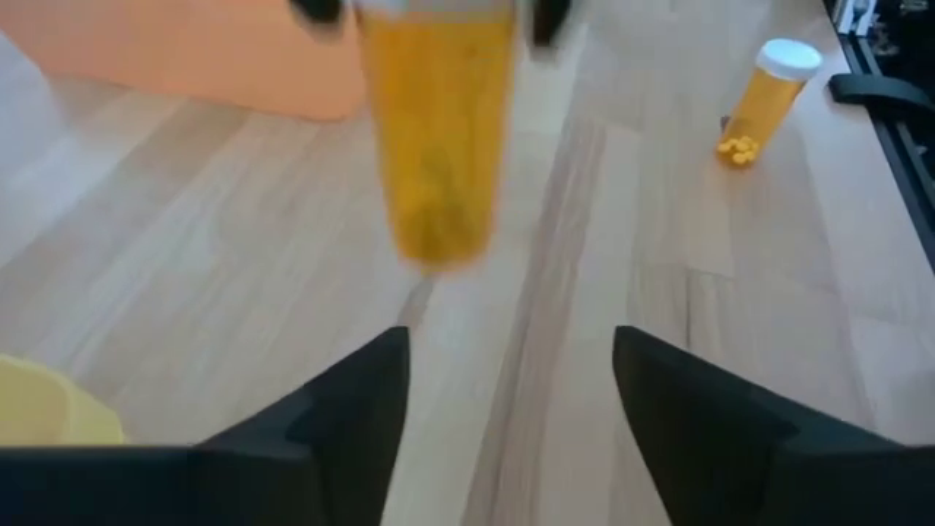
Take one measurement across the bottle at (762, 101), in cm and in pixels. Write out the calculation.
Physical size ≈ 2.3 cm
Edges: (745, 89), (783, 116)
Size in pixels = √((783 - 745)² + (116 - 89)²) = 47 px
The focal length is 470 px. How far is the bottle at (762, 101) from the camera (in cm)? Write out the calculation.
Distance = focal length · physical size / size in pixels = 470 · 2.3 / 47 = 23.0 cm
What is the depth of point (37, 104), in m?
0.296
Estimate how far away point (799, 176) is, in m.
0.263
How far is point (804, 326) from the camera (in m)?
0.202
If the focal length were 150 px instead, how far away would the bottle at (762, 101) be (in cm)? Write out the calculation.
Distance = focal length · physical size / size in pixels = 150 · 2.3 / 47 = 7.3 cm
